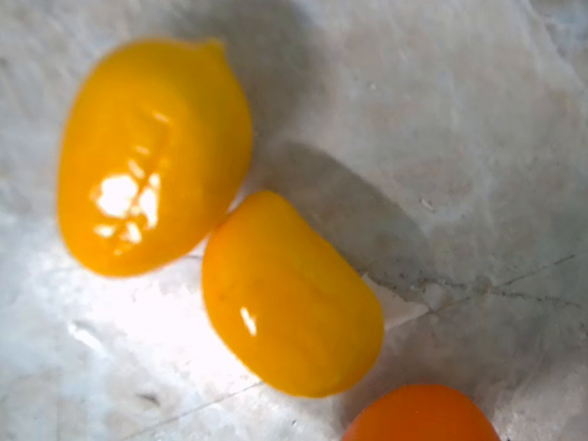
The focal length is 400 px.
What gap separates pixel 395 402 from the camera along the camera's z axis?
0.08m

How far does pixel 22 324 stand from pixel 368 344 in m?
0.07

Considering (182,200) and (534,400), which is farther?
(534,400)

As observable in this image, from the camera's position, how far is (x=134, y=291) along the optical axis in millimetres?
93

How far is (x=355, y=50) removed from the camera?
0.07 meters

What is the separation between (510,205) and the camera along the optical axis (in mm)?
81

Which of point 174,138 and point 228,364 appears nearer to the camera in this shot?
point 174,138

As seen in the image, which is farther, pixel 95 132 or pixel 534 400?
pixel 534 400

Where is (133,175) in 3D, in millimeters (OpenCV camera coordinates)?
(-20, -5, 62)

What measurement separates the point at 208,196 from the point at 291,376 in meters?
0.03

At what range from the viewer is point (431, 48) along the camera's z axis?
2.87 inches

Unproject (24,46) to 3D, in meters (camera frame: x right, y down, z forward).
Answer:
(-0.041, -0.026, 0.080)

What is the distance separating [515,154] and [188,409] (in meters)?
0.09

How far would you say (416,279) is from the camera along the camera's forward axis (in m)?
0.09

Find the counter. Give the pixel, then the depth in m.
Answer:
[507,75], 0.073 m

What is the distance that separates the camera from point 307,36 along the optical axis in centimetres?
7.5

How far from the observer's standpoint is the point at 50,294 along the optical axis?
0.309 ft
